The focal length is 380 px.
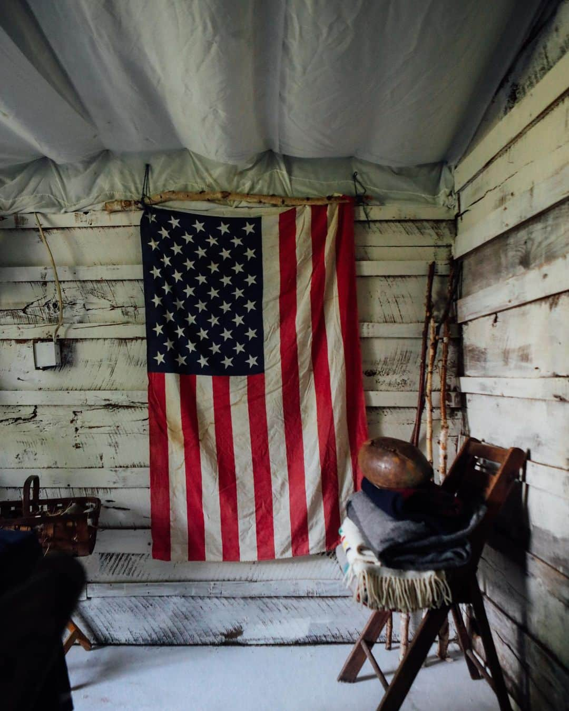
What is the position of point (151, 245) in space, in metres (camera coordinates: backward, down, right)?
(-1.96, -0.56, -0.68)

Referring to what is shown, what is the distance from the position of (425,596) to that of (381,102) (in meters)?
1.81

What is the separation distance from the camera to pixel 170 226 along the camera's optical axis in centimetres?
197

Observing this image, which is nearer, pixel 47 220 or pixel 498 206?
pixel 498 206

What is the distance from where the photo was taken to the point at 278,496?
193cm

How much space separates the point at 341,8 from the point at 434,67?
1.39 feet

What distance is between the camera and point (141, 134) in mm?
1794

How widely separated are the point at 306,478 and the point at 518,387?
1032mm

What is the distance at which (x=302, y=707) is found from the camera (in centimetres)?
152

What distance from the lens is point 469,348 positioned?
192cm

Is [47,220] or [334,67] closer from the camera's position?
[334,67]

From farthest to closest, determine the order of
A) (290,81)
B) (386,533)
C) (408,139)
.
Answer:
(408,139) → (290,81) → (386,533)

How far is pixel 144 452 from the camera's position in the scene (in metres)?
2.02

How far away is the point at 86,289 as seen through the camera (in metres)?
2.04

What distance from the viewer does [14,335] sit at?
79.5 inches

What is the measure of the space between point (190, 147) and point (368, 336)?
1281 millimetres

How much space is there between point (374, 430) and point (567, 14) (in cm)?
174

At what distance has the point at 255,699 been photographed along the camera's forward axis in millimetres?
1557

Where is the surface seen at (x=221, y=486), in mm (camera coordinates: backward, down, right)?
(-1934, 661, -319)

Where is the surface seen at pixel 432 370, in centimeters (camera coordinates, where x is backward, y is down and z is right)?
(-192, 8, 74)

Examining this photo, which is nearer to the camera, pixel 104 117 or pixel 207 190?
pixel 104 117

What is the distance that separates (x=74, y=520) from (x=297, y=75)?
2025 mm

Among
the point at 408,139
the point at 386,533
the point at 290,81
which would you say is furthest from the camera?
the point at 408,139
